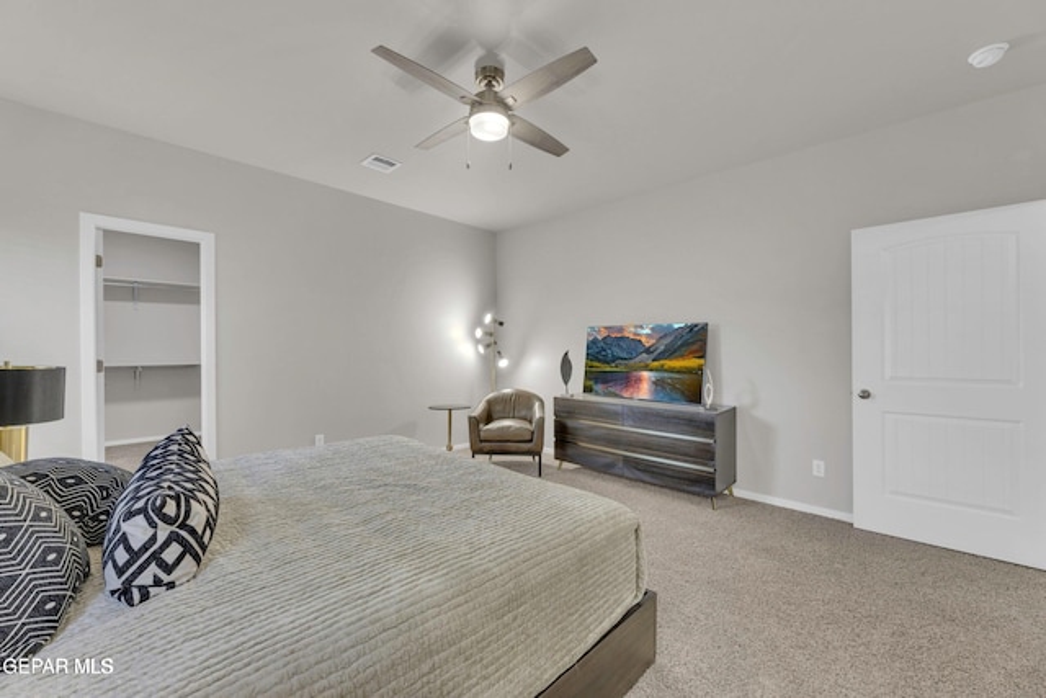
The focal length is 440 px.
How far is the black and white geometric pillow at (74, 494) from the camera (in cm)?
134.7
